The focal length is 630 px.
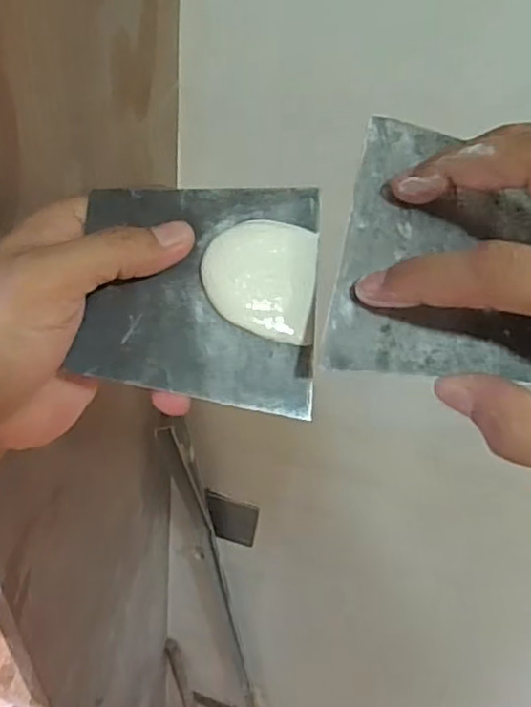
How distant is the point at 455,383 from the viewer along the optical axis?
0.760 feet

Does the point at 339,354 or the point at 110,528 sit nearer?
the point at 339,354

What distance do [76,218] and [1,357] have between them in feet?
0.226

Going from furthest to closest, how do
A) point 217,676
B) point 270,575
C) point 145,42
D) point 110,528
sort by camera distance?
point 217,676 → point 270,575 → point 110,528 → point 145,42

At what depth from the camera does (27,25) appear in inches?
10.29

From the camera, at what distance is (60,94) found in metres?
0.309

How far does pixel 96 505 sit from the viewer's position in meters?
0.589

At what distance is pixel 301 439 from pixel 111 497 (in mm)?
307

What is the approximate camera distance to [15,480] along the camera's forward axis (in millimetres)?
396

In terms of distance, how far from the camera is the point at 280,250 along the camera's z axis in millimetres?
262

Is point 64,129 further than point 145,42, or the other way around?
point 145,42

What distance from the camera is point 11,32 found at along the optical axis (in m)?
0.252

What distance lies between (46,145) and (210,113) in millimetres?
213

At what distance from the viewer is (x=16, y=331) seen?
0.718ft

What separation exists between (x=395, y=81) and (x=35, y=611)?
495 mm

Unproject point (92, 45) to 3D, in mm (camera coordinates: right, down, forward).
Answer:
(-97, -172, 328)

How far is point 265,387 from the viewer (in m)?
0.253

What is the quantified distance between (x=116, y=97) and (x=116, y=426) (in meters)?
0.306

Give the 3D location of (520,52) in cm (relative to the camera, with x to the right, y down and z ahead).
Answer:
(16.4, -19.7, 41.2)

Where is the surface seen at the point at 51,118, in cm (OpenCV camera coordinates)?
(-11.2, -12.2, 30.7)

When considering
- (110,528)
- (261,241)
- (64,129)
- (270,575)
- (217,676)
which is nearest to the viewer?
(261,241)

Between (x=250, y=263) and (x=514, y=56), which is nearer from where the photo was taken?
(x=250, y=263)

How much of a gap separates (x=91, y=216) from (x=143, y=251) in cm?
3.5
